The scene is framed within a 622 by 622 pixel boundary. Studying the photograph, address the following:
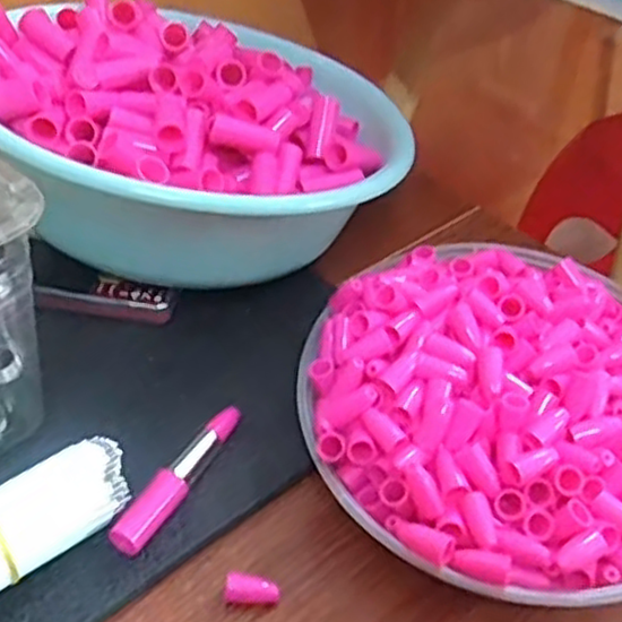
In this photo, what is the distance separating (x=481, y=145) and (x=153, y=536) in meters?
1.402

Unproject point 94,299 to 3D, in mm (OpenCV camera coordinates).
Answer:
(-137, -8, 493)

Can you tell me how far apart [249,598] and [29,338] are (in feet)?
0.558

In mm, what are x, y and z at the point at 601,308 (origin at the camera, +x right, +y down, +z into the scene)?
(166, -2, 449)

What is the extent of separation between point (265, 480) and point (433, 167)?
137.3cm

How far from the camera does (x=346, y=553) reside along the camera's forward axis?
1.312 feet

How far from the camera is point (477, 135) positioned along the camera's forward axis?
162.4 centimetres

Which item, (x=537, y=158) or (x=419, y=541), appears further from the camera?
(x=537, y=158)

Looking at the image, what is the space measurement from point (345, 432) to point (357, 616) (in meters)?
0.088

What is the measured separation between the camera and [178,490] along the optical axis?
0.396 m

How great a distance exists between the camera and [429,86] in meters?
1.602

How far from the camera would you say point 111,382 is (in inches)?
18.46

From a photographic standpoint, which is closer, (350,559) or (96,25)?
(350,559)

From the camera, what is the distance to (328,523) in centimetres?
40.9

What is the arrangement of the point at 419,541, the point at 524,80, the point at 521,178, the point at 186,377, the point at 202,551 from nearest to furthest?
the point at 419,541
the point at 202,551
the point at 186,377
the point at 524,80
the point at 521,178

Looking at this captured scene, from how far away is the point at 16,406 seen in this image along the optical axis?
0.414 meters

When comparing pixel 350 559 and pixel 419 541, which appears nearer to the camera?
pixel 419 541

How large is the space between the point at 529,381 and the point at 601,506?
73 mm

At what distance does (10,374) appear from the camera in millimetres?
395

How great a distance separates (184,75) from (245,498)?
26.5cm

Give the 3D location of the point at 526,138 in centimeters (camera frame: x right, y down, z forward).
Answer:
(43.2, -34.6, 157.6)

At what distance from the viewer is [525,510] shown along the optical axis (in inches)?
14.44

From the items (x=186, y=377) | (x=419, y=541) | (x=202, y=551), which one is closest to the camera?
(x=419, y=541)
